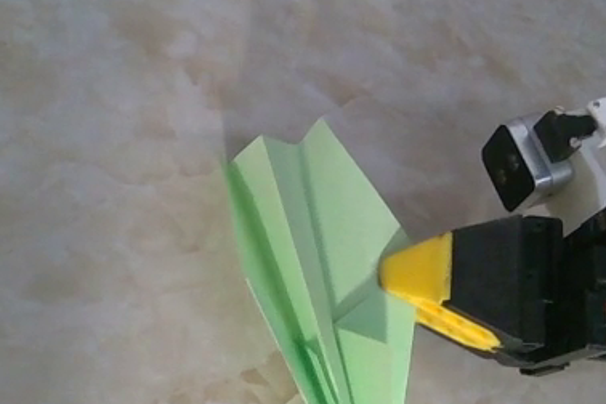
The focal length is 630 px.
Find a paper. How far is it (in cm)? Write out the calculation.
Position in the image: (315, 230)
Edge pixels: (289, 364), (410, 306)
Apparent size = sqrt((410 - 289)^2 + (364 - 306)^2) = 134 px
True size: about 6.4 cm
Distance = focal length * true size / apparent size = 630 * 6.4 / 134 = 30.1 cm
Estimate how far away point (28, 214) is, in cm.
29.2
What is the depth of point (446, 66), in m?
0.47
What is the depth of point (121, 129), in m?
0.33
